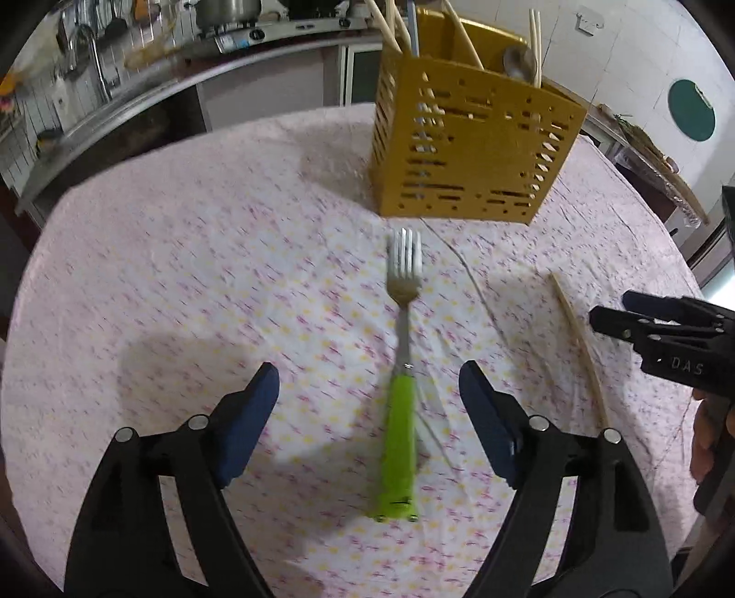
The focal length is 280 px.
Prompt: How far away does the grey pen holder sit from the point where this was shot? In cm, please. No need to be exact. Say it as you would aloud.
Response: can't see any grey pen holder

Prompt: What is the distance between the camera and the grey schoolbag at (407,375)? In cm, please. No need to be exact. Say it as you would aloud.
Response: no grey schoolbag visible

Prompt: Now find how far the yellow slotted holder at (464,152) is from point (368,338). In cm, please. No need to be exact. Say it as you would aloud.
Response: fourteen centimetres

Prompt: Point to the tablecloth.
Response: (184,276)

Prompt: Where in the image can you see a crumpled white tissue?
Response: not in frame

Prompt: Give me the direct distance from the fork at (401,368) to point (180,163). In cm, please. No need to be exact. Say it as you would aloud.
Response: thirty-two centimetres

